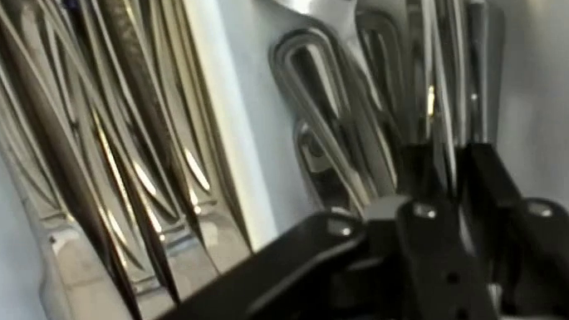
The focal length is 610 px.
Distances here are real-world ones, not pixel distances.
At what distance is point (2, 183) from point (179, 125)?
0.186 feet

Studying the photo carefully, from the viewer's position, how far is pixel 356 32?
0.17 meters

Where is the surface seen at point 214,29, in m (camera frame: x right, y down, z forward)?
(-0.017, -0.032, 0.150)

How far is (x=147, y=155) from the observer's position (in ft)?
0.58

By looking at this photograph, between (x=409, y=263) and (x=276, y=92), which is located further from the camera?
(x=276, y=92)

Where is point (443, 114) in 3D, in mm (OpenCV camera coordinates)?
(45, -13, 169)

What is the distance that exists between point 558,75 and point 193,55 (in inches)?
3.93

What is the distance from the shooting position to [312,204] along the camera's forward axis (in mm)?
185

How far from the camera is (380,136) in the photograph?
177 mm

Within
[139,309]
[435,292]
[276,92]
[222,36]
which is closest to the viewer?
[435,292]

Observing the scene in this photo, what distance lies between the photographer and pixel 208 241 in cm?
18.3

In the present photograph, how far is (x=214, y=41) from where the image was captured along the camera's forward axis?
151 millimetres

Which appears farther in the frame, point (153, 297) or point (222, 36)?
point (153, 297)

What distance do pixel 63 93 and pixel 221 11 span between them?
5.5cm

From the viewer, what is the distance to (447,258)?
10.2cm

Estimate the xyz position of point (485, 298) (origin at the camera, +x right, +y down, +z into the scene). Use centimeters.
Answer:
(3.1, 2.1, 9.2)

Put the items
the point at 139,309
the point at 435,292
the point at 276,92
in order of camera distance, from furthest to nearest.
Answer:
the point at 139,309, the point at 276,92, the point at 435,292

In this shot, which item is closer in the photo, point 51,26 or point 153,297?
point 51,26

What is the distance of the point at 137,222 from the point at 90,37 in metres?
0.05

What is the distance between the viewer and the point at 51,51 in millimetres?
172

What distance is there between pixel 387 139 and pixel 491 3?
4.8 cm

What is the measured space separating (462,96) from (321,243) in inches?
3.02

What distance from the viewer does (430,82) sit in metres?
0.17
